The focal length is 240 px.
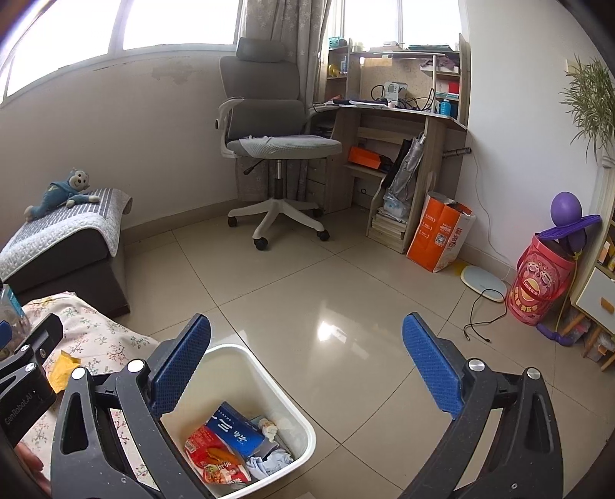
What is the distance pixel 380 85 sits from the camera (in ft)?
3.846

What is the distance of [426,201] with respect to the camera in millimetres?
977

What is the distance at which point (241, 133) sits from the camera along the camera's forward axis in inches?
42.06

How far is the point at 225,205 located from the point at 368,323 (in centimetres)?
110.9

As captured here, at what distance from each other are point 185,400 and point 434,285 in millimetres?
996

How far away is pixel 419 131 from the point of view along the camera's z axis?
1119mm

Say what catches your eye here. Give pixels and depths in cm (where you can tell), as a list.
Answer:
- packet (63, 370)
- bin (285, 407): 26.6 cm

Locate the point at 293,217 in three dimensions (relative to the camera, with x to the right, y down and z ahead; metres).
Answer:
(-0.071, -0.174, 1.218)

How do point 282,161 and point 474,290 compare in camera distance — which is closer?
point 474,290

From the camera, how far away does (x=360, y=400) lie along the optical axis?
50.6 centimetres

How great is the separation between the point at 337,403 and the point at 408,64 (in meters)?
1.710

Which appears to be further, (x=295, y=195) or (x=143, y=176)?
(x=295, y=195)

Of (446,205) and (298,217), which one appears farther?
(298,217)

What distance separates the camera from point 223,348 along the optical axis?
1.091 feet

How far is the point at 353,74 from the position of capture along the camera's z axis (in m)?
1.294

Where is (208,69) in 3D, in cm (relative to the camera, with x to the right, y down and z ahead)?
(-54.6, -100.3, 94.1)

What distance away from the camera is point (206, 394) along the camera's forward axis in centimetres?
33.9

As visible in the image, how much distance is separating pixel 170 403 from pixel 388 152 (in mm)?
1536
